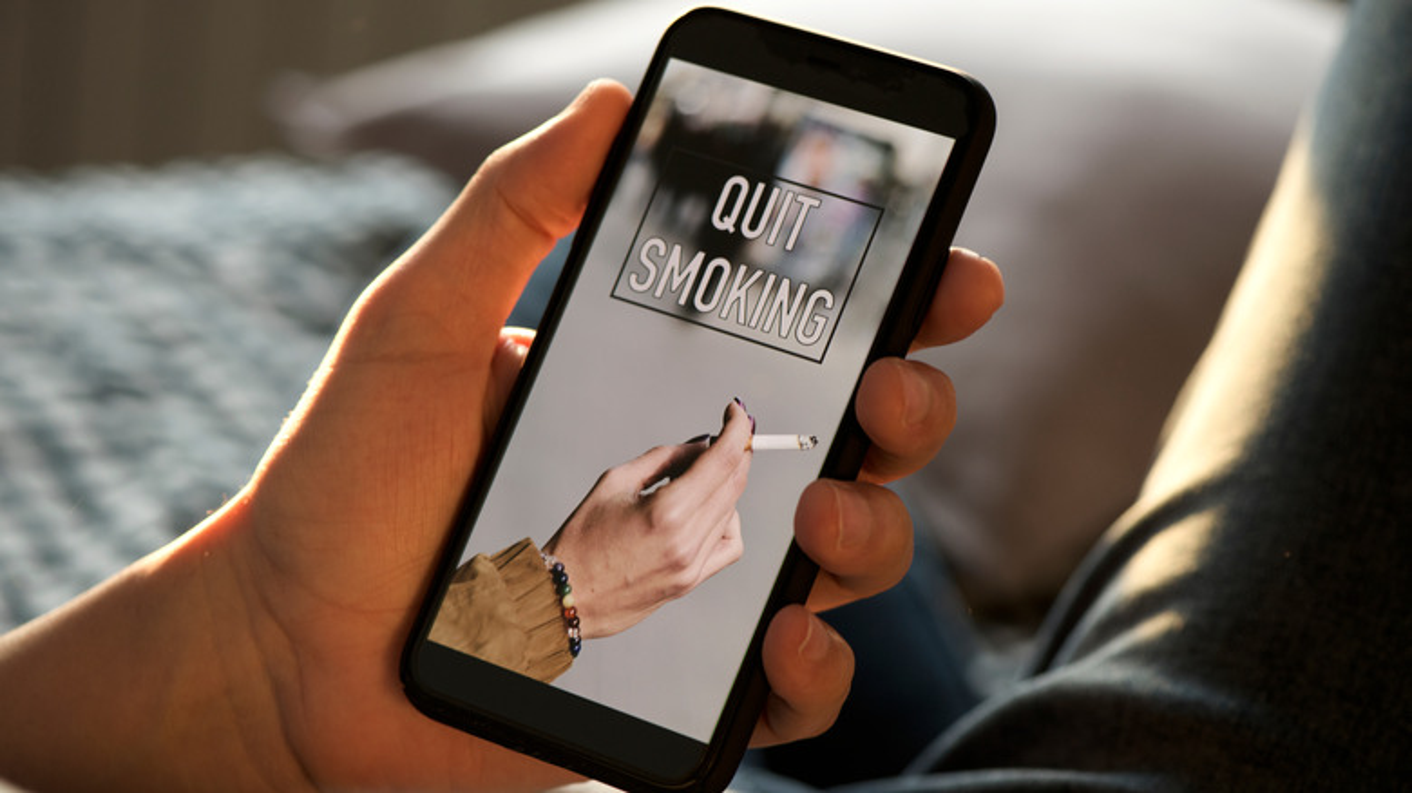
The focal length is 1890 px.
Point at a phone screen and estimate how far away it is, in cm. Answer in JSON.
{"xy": [706, 330], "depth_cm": 38.4}
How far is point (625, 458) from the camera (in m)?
0.384
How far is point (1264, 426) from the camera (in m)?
0.411
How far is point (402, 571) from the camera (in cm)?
39.6
